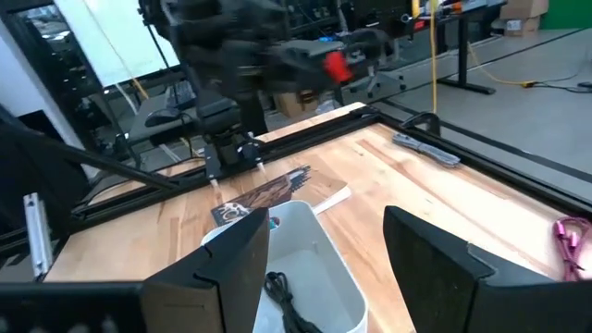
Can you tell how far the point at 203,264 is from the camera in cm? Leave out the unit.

6.5

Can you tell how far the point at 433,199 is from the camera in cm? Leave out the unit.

45.7

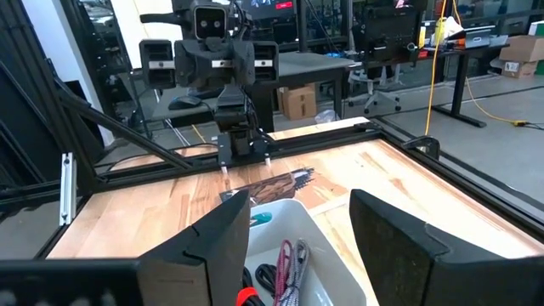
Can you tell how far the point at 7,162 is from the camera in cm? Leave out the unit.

219.1

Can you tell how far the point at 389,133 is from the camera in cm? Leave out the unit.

71.8

